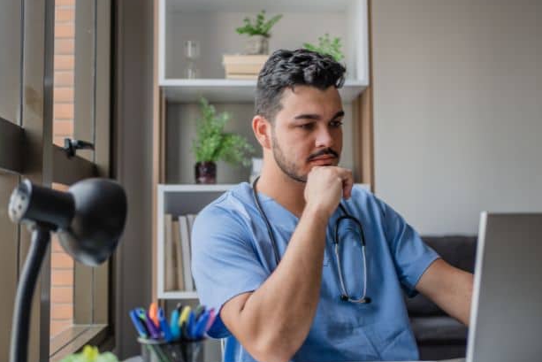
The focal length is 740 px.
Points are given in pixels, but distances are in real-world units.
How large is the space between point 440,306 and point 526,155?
2.54 m

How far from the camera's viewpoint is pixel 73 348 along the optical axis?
2598mm

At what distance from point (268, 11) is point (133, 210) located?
117cm

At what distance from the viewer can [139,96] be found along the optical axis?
3637 mm

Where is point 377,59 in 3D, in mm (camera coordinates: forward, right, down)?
(4038, 583, -661)

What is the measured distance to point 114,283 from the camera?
3279 mm

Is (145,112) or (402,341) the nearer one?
(402,341)

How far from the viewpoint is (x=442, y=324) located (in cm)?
346

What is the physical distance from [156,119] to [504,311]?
2.27m

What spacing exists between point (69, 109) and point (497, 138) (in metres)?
2.35

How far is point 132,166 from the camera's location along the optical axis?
361 cm

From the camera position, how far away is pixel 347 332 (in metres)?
1.58

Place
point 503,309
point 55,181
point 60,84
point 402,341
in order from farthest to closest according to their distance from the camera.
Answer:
point 60,84 → point 55,181 → point 402,341 → point 503,309

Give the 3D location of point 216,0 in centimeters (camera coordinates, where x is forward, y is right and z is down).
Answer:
(344, -26, -84)

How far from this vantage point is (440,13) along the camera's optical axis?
13.2 ft

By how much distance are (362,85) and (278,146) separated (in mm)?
1416

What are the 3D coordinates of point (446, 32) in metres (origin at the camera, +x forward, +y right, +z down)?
(4.03, 0.95, -0.81)

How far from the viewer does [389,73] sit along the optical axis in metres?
4.04

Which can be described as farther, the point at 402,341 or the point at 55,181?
the point at 55,181

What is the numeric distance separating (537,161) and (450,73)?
675 millimetres

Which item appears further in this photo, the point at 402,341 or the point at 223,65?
the point at 223,65

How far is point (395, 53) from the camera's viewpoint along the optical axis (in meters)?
4.03

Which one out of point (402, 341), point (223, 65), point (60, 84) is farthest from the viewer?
point (223, 65)
